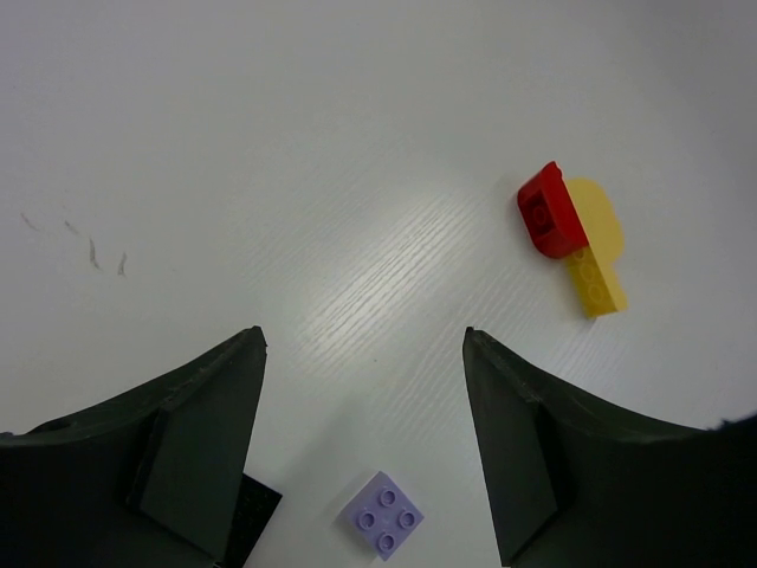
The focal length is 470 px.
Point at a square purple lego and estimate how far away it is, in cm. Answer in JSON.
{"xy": [386, 517], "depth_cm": 25.1}
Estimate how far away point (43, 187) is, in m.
0.269
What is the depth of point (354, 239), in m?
0.304
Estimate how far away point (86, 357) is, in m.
0.254
